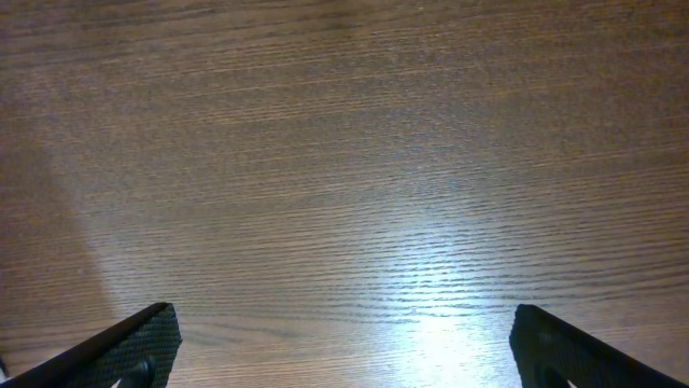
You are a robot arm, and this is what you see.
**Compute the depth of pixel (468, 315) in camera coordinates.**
Around 21.8 cm.

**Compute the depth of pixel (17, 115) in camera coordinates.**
Around 16.9 cm.

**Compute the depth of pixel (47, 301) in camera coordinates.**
Around 20.6 cm.

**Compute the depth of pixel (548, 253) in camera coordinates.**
Around 20.4 cm.

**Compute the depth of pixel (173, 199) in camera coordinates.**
Around 18.6 cm.

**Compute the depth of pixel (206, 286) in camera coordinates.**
Around 20.6 cm.

